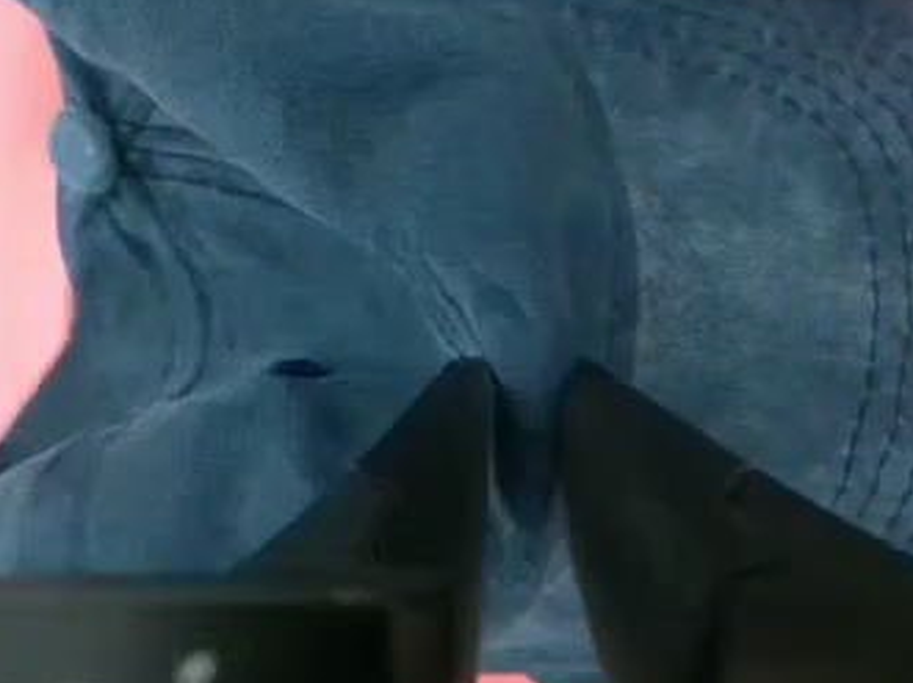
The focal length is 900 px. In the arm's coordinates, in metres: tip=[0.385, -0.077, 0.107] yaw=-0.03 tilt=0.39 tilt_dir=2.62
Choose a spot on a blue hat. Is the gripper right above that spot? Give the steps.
Blue hat: at (604, 158)
Going straight down, the gripper lands at: (655, 249)
Offset right in the picture ≈ 0.007 m, ignoring height (the point only appears left of the landing spot because of the viewpoint)
Offset up in the picture ≈ 0.030 m
Picture right, in the arm's axes = (cos(yaw), sin(yaw)) = (cos(-0.03), sin(-0.03)) = (1.000, -0.030)
Picture up, in the arm's axes = (-sin(yaw), cos(yaw)) = (0.030, 1.000)
Move = offset right * picture right + offset up * picture up = 0.007 * (1.000, -0.030) + 0.030 * (0.030, 1.000) = (0.008, 0.030) m
Target = tip + move = (0.385, -0.077) + (0.008, 0.030) = (0.393, -0.047) m
Length of the move = sqrt(0.008^2 + 0.030^2) = 0.031 m
Lined up (within 0.02 m)? 0.031 >= 0.02, so no
